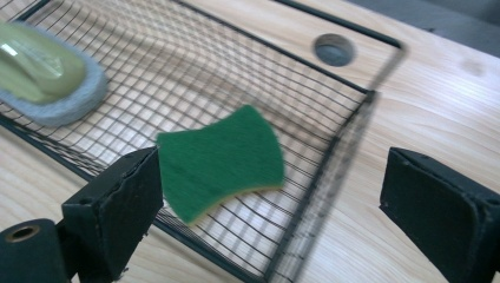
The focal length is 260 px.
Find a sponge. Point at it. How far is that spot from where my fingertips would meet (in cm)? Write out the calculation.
Where the fingertips would meet: pixel (269, 156), depth ≈ 11.2 cm
Sponge: pixel (52, 79), depth ≈ 21.5 cm
Forward = object depth − fingertip depth = 21.5 − 11.2 = 10.3 cm
Right of the fingertips ≈ -17.6 cm
Down from the fingertips ≈ -5.9 cm
Distance = √(forward² + right² + down²) = √(10.3² + (-17.6)² + (-5.9)²) = 21.2 cm
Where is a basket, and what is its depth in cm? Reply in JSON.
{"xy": [190, 67], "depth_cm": 27.1}
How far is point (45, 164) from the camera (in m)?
0.224
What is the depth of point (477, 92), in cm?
27.0
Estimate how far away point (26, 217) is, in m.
0.205
